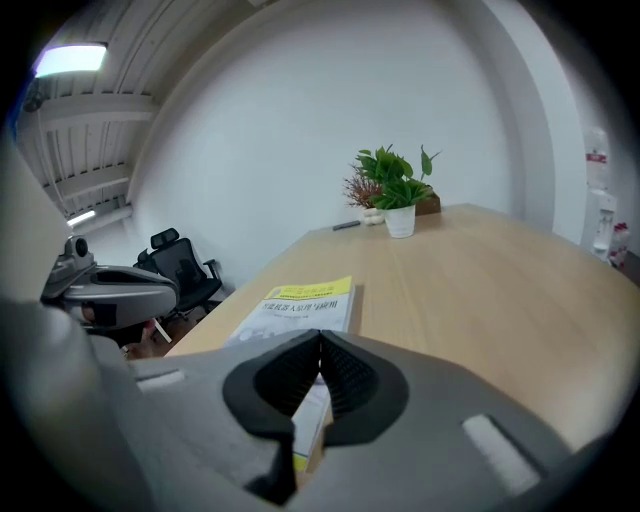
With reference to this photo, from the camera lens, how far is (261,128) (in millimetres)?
805

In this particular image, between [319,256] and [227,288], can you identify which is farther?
[227,288]

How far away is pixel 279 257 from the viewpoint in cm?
63.0

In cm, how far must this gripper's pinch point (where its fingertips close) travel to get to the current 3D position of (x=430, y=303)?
18.9

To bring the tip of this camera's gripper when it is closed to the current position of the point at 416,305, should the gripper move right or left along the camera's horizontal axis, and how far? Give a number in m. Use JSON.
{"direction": "right", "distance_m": 0.148}

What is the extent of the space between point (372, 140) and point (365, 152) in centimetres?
45.1

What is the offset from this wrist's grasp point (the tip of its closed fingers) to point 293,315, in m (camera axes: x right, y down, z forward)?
(-0.040, 0.047, 0.131)

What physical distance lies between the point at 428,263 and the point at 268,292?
37.7 centimetres

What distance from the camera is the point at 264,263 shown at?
126.6 cm

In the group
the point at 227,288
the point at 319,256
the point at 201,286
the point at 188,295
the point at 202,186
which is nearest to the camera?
the point at 319,256

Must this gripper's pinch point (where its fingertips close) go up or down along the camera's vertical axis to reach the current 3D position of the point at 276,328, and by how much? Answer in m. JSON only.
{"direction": "down", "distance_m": 0.061}

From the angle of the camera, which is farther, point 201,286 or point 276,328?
point 201,286

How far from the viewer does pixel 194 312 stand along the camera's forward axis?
175.1cm

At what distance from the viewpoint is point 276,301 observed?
0.940ft

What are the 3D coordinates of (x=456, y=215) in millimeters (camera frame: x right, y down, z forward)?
(573, -169, 506)

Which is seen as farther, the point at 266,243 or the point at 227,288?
the point at 227,288

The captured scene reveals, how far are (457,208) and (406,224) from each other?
1.564 ft

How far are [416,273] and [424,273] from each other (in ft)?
0.051

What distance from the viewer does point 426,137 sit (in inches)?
23.42

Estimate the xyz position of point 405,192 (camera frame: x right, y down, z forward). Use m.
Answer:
(0.240, -0.180, 0.384)

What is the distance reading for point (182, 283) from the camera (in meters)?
1.348

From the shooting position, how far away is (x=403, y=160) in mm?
351

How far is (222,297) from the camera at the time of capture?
5.599 ft

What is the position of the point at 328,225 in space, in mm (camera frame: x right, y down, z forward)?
(43, -192, 966)

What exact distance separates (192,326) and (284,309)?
2181 mm

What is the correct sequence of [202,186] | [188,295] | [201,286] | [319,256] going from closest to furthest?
[319,256], [202,186], [188,295], [201,286]

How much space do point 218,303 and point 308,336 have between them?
2.248 m
